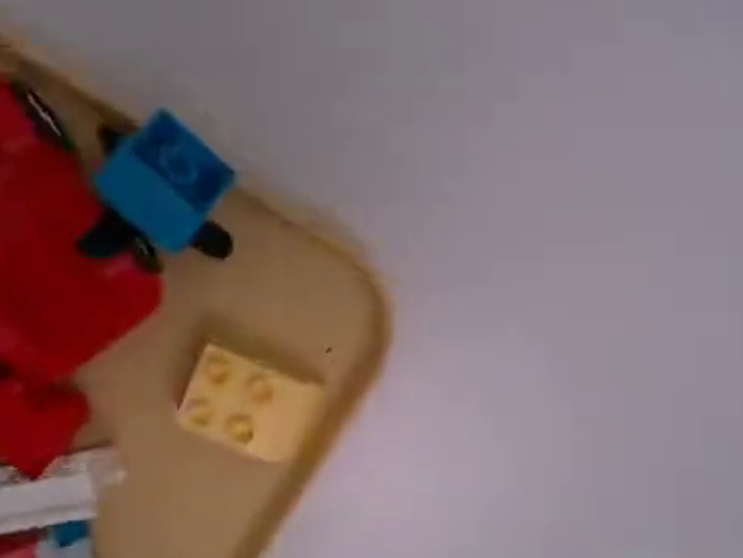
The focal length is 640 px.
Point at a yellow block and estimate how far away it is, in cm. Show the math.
Position in the image: (243, 404)
Endpoints: (189, 382), (308, 429)
Span in the image = √((308 − 189)² + (429 − 382)²) = 128 px
True span ≈ 4.6 cm
Distance = focal length × true span / span in the image = 640 × 4.6 / 128 = 23.0 cm
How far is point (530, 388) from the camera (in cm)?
24.8
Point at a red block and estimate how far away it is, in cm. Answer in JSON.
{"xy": [25, 420], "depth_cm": 21.2}
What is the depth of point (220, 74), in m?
0.219
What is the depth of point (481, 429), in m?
0.251
